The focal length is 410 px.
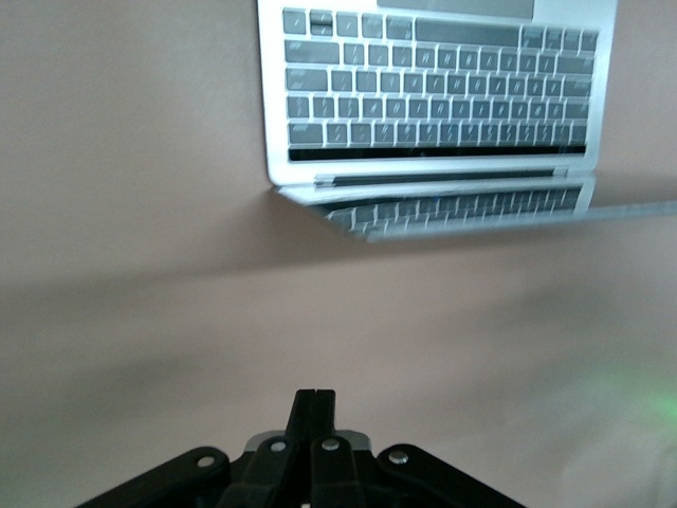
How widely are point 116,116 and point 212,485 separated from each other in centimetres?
25.3

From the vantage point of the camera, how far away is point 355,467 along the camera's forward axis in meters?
0.11

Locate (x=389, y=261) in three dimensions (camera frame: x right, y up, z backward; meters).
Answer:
(0.041, -0.003, -0.351)

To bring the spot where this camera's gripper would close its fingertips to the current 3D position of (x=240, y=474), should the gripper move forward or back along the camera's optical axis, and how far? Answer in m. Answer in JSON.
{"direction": "back", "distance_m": 0.052}

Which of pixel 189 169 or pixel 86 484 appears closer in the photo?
pixel 189 169

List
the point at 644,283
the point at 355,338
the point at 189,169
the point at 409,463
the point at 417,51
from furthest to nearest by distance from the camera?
the point at 644,283
the point at 355,338
the point at 417,51
the point at 189,169
the point at 409,463

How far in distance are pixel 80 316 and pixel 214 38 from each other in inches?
8.51

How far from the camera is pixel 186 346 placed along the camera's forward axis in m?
0.32

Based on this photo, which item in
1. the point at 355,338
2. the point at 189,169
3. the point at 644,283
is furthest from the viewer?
the point at 644,283

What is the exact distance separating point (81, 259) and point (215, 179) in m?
0.11

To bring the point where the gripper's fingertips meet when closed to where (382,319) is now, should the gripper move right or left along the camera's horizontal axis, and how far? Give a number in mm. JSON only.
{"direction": "right", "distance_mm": 46}

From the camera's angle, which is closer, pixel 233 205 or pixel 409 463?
pixel 409 463

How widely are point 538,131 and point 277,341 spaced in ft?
0.95

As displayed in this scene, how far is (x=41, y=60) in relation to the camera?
252 millimetres

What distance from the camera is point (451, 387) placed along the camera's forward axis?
0.40 meters

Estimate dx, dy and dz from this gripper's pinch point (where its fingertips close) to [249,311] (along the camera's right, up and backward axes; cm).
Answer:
(-6.3, 2.0, -16.2)

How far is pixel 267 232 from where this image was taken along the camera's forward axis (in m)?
0.32

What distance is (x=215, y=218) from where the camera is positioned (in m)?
0.30

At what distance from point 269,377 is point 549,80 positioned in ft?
1.14

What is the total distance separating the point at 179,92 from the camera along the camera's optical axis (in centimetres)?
27.7

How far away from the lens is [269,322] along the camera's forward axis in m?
0.33

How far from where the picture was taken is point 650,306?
45.6 cm

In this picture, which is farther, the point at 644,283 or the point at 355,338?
the point at 644,283

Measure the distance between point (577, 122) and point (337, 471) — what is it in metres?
0.39

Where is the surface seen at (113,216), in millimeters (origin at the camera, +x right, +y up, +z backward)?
(-158, 29, -283)

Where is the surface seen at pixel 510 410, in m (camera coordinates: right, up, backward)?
(0.179, -0.161, -0.432)

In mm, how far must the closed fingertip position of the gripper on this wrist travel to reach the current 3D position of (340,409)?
220
